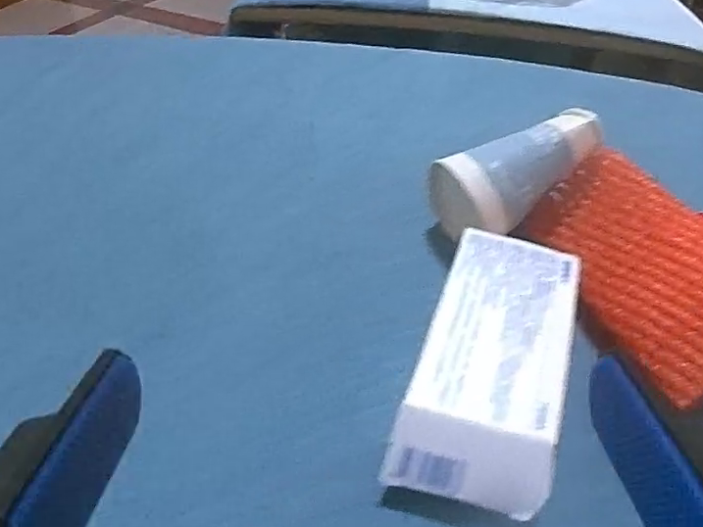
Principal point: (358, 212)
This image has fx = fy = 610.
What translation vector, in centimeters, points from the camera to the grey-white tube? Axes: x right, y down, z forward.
[7.0, -1.4, 27.7]
